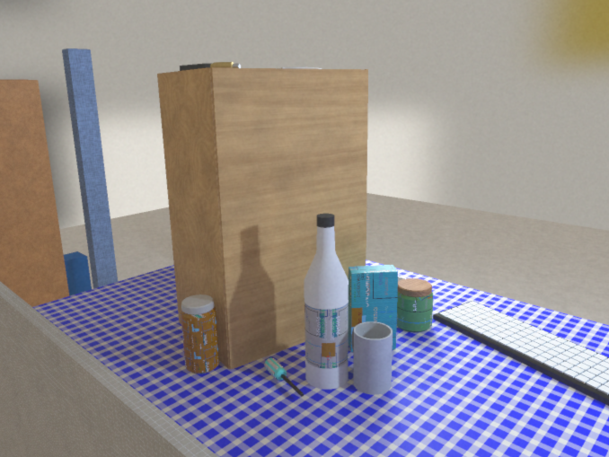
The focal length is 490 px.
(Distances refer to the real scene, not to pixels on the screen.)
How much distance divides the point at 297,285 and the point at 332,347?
0.573 feet

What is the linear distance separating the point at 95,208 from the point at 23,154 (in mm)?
448

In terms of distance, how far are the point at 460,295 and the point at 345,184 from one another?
46.2cm

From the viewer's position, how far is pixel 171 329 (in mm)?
1085

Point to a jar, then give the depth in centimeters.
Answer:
(199, 334), 88.4 centimeters

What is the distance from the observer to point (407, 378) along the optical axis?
886 millimetres

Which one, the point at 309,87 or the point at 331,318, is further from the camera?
the point at 309,87

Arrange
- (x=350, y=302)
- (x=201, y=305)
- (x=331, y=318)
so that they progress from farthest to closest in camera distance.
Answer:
1. (x=350, y=302)
2. (x=201, y=305)
3. (x=331, y=318)

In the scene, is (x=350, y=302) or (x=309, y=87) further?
(x=350, y=302)

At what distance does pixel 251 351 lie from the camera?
3.092ft

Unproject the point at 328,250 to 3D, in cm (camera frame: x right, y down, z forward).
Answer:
(3.9, 3.7, 81.4)

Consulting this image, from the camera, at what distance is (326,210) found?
978 millimetres

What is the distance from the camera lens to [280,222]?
919 millimetres

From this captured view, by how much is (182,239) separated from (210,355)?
246mm

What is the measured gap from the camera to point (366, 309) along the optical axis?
37.51 inches

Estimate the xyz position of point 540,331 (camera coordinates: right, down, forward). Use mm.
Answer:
(480, 210, 1008)

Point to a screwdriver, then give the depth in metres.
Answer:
[279,373], 0.878 metres

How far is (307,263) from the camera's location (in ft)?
3.211

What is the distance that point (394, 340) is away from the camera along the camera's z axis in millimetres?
976

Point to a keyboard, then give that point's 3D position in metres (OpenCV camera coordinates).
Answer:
(560, 360), at (0.467, 0.240, 0.903)

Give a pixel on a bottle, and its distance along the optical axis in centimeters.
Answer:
[326,312], 82.0 centimeters
